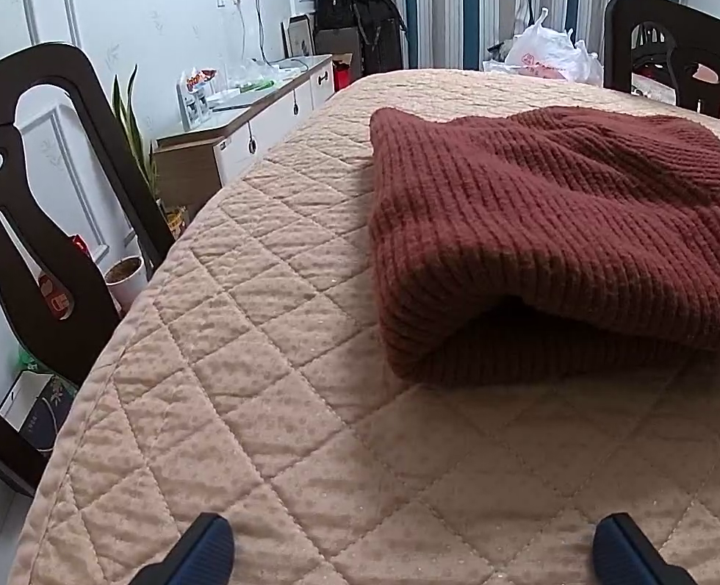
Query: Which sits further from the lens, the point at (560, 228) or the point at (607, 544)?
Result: the point at (560, 228)
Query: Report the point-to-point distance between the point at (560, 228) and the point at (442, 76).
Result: Straight line: 490 mm.
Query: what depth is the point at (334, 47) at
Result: The point at (334, 47) sits about 3387 mm away.
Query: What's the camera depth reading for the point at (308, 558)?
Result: The point at (308, 558) sits about 101 mm away.
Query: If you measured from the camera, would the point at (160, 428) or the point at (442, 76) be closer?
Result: That's the point at (160, 428).
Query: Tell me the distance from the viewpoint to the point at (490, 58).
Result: 3605 mm from the camera.
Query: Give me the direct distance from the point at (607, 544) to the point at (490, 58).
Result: Best guess: 4297 mm.
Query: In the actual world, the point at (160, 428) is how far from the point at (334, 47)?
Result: I get 3878 mm.
